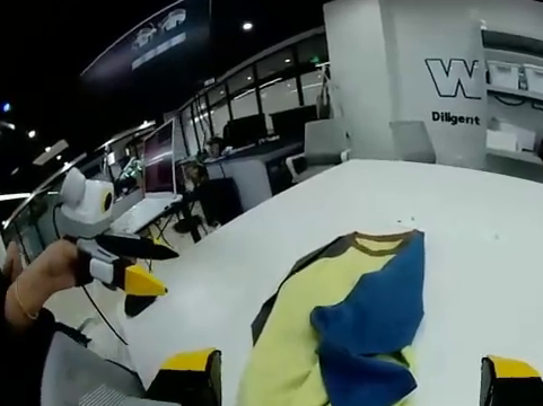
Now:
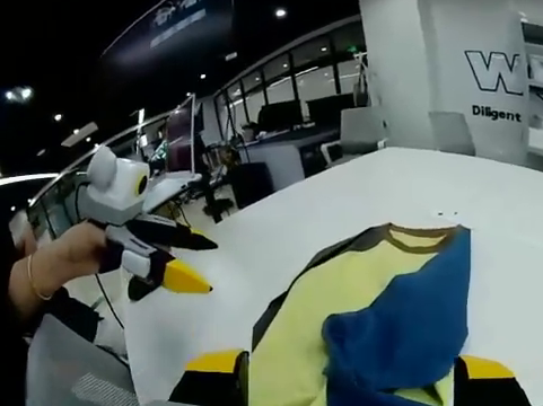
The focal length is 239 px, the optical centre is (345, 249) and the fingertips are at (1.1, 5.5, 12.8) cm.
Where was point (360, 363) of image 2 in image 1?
[342, 338]
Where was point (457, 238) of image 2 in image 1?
[413, 241]
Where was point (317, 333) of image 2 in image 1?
[306, 323]
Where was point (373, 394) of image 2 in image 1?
[357, 358]
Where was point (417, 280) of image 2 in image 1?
[380, 276]
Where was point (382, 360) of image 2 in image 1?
[359, 335]
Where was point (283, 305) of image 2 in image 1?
[275, 305]
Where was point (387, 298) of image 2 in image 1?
[358, 292]
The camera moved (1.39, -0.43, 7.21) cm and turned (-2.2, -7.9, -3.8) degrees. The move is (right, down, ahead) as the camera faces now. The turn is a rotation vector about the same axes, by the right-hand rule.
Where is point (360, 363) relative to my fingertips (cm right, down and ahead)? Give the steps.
Match in image 1: (342, 338)
Lens distortion: too large to triangulate
Estimated depth ≈ 18.7 cm
Right of the camera ≈ 1.3 cm
Down from the camera ≈ 9.8 cm
Offset = (right, down, depth) - fingertips = (1.3, 9.8, 18.7) - (1.1, 5.5, 12.8) = (0.2, 4.3, 5.9) cm
If I closed now, would that point be between the fingertips? no
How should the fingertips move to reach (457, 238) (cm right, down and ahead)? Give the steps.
Match in image 1: (413, 241)
Lens distortion: small
Without the rotation = (413, 241) rotated by (2.2, 7.9, 3.8) degrees = (451, 237)
Shift in x = 451 - 457 = -6 px, too small to triangulate
Estimated depth ≈ 32.9 cm
Right of the camera ≈ 16.8 cm
Down from the camera ≈ -1.6 cm
Offset = (right, down, depth) - fingertips = (16.8, -1.6, 32.9) - (1.1, 5.5, 12.8) = (15.7, -7.1, 20.1) cm
If I closed now, would that point be between the fingertips? no
